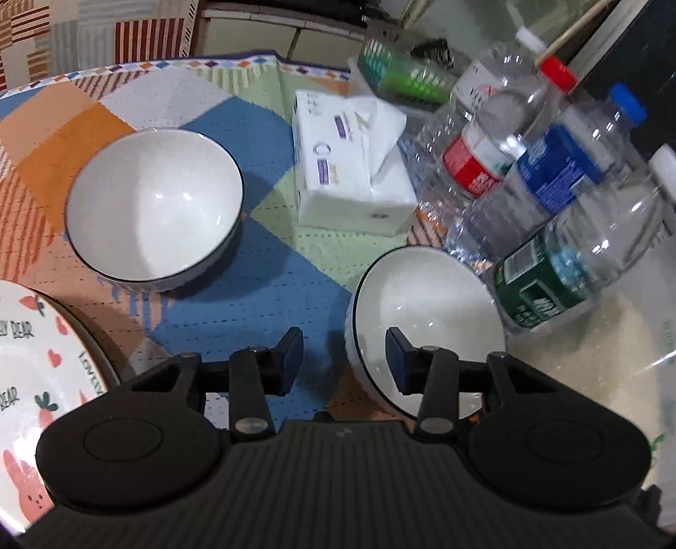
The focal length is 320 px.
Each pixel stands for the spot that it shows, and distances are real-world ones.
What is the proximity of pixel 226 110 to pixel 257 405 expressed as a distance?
0.319 metres

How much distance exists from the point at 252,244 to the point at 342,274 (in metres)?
0.074

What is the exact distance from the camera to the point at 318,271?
245 mm

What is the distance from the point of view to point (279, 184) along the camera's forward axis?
271 millimetres

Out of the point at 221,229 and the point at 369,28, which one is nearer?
the point at 221,229

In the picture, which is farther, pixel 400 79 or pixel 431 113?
pixel 431 113

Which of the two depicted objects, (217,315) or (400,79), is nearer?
(217,315)

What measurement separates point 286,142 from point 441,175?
15.7 centimetres

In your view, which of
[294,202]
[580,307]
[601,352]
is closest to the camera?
[601,352]

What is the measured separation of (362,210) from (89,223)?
203 millimetres

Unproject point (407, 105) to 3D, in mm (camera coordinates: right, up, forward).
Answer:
(74, 175, 320)

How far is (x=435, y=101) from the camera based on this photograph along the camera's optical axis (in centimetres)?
31.9

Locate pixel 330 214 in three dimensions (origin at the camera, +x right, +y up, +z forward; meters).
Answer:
(-0.009, 0.037, 0.248)

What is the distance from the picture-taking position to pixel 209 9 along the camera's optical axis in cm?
71.7

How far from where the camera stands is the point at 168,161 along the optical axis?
0.638 ft

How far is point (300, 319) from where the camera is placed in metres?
0.221

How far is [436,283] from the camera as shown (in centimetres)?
22.3

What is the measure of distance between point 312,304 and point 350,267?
0.047 m

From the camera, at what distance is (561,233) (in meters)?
0.165

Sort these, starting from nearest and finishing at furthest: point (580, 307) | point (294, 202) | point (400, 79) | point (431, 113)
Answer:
point (580, 307), point (294, 202), point (400, 79), point (431, 113)

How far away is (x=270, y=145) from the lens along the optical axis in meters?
0.291

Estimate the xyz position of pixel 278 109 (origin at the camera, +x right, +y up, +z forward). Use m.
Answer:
(-0.071, 0.169, 0.318)

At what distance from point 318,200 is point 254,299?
8.6 cm
